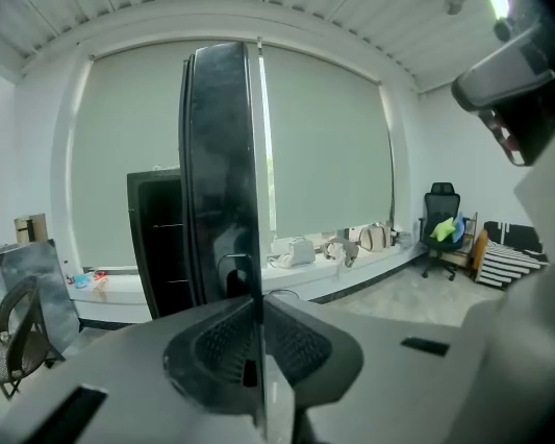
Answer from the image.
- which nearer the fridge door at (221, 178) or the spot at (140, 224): the fridge door at (221, 178)
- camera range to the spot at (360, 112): 155 cm
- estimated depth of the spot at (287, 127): 125 cm
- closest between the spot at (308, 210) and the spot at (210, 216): the spot at (210, 216)
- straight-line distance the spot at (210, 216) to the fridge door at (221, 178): 3 cm
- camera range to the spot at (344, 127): 148 cm
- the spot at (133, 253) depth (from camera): 92 cm
